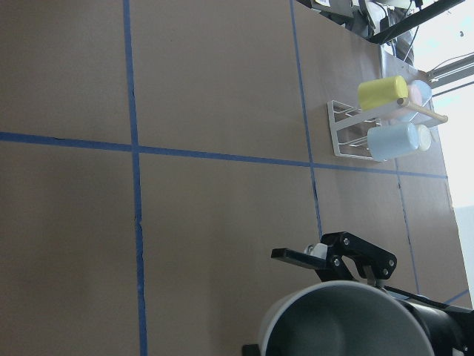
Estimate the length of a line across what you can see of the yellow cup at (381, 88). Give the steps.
Physical span ~ 5.6 cm
Edge pixels: (378, 79), (386, 103)
Span in pixels = sqrt((386 - 378)**2 + (103 - 79)**2) = 25 px
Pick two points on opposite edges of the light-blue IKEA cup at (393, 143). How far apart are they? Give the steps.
Physical span ~ 6.6 cm
Edge pixels: (391, 126), (395, 156)
Span in pixels = sqrt((395 - 391)**2 + (156 - 126)**2) = 30 px
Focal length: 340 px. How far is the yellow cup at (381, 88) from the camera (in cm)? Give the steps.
Distance from the camera = focal length * physical span / span in pixels = 340 * 5.6 / 25 = 76.2 cm
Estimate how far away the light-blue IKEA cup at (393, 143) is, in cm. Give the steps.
Distance from the camera = focal length * physical span / span in pixels = 340 * 6.6 / 30 = 74.8 cm
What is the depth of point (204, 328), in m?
0.495
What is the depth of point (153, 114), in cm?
50.6
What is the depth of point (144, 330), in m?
0.439
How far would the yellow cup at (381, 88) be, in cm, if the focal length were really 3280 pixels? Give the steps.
Distance from the camera = focal length * physical span / span in pixels = 3280 * 5.6 / 25 = 734.7 cm
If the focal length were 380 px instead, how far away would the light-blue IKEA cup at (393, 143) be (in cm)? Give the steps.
Distance from the camera = focal length * physical span / span in pixels = 380 * 6.6 / 30 = 83.6 cm
